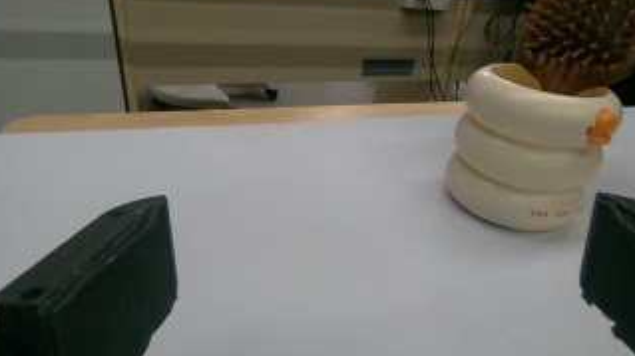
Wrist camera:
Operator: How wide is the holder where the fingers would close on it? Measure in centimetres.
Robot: 9.6 cm
